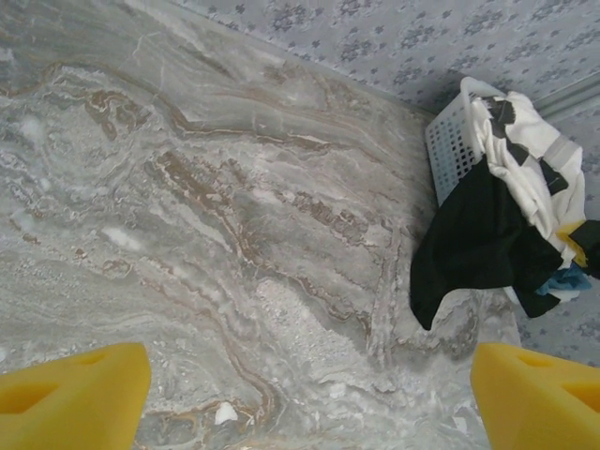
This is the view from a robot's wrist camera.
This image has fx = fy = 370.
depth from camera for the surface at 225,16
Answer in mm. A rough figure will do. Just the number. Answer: 439
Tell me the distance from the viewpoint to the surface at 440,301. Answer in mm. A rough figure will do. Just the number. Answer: 530
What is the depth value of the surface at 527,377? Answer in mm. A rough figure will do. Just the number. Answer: 71
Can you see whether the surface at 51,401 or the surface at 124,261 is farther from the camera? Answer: surface at 124,261
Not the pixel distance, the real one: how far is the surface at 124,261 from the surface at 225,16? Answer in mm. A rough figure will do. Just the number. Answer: 316
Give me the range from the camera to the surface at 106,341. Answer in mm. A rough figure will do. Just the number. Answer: 286
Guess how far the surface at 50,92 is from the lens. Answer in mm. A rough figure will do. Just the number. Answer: 305
